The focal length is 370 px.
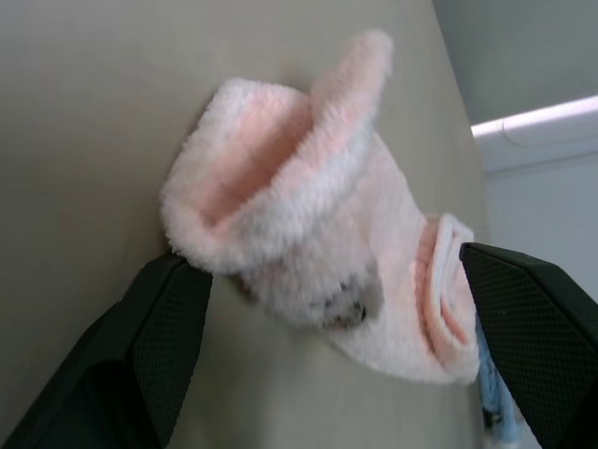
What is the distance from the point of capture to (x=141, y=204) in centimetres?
8.9

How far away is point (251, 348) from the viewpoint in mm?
116

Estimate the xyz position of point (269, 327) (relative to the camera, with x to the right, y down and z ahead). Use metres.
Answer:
(-0.010, 0.035, 0.125)

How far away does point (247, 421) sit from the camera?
0.357 feet

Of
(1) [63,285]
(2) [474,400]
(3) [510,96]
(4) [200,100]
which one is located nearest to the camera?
(1) [63,285]

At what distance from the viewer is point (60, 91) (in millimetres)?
80

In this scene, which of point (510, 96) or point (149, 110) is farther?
point (510, 96)

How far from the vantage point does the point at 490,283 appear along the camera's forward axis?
0.294ft

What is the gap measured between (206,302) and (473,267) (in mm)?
70

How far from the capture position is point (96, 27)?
8.8 cm

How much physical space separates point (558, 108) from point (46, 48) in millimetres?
1052

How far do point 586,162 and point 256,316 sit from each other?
103.1 cm

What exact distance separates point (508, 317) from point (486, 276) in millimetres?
13

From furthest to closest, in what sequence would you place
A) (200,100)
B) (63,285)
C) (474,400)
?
(474,400) > (200,100) > (63,285)

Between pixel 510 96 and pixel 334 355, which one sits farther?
pixel 510 96

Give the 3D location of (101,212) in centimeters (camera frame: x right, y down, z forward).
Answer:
(-4.4, -0.3, 8.3)

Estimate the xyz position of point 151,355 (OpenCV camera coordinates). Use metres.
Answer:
(-0.026, 0.023, 0.064)

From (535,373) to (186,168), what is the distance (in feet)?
0.29

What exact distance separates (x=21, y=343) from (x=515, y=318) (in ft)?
0.33

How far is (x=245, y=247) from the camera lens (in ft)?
0.26

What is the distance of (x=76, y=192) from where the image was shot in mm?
80

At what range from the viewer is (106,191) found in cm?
8.4

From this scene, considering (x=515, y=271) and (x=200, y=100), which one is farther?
(x=200, y=100)
